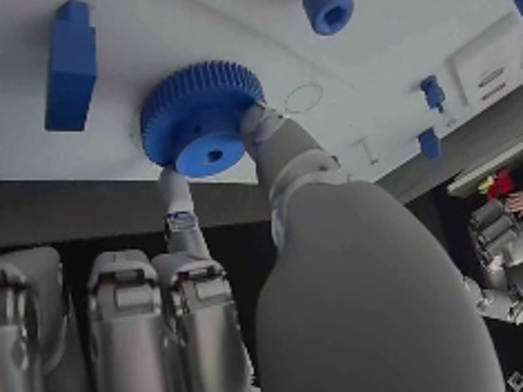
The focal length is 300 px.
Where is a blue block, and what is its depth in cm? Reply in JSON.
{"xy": [74, 65], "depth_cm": 6.3}
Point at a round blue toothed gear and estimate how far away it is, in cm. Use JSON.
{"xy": [190, 123], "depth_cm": 12.1}
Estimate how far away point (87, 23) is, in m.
0.069
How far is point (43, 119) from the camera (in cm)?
9.9
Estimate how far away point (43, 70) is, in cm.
8.1
